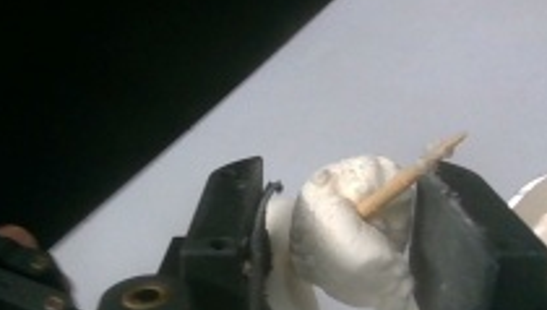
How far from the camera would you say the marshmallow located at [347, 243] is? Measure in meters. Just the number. 0.094
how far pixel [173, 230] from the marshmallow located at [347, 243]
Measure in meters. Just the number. 0.358
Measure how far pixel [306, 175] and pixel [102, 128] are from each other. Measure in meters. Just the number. 0.724
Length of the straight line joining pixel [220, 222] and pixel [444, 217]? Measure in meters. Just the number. 0.034
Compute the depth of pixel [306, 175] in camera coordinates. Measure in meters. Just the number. 0.399
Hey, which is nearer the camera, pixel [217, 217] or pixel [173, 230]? pixel [217, 217]
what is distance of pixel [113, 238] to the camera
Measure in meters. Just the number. 0.478
